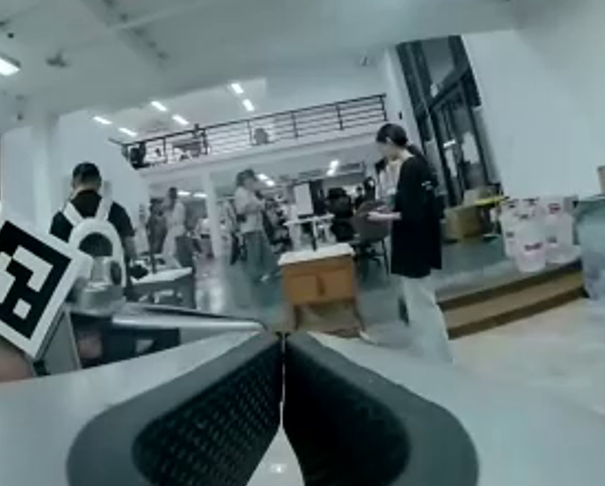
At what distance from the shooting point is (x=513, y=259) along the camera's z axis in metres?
3.07

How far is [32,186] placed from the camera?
3062 millimetres

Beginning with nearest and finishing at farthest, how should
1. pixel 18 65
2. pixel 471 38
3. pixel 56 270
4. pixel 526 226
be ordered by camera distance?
pixel 56 270 → pixel 18 65 → pixel 526 226 → pixel 471 38

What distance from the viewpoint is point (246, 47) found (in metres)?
2.81

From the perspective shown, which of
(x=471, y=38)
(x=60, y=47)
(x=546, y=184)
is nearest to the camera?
(x=60, y=47)

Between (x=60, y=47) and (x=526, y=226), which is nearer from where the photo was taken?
(x=60, y=47)

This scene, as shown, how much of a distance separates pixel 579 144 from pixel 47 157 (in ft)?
18.00

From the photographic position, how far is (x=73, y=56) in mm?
2359

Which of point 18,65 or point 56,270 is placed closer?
point 56,270

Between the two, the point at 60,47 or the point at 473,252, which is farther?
the point at 473,252

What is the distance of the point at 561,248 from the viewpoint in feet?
9.12

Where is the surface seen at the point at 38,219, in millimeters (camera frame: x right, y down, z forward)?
(-2851, -134, 3034)

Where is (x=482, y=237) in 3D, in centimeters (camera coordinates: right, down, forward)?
(248.5, -0.7, 439.8)

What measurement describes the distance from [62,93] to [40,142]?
0.62 metres

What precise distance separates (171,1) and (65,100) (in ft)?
6.18

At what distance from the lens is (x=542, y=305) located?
240.3 cm

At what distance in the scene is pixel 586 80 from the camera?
2235mm

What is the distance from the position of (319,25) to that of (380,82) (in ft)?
7.53

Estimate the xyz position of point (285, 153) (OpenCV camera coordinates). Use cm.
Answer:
(-23.3, -127.6, 465.0)

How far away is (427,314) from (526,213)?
6.138 feet

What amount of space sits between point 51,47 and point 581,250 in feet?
15.64

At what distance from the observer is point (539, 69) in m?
2.75

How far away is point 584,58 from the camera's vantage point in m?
2.15
